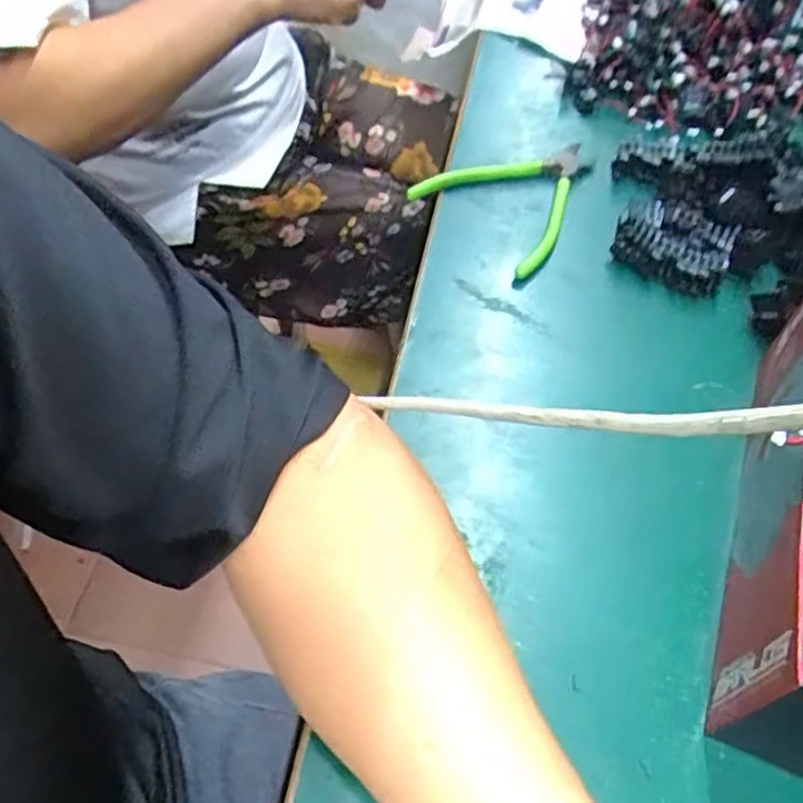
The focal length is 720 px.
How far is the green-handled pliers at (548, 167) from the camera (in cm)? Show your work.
Edge pixels: (413, 184), (531, 277)
Actual size parallel to the image plane ~ 10.8 cm
Size in the image = sqrt((531 - 413)**2 + (277 - 184)**2) = 150 px
Distance = focal length * actual size / size in the image = 720 * 10.8 / 150 = 51.8 cm
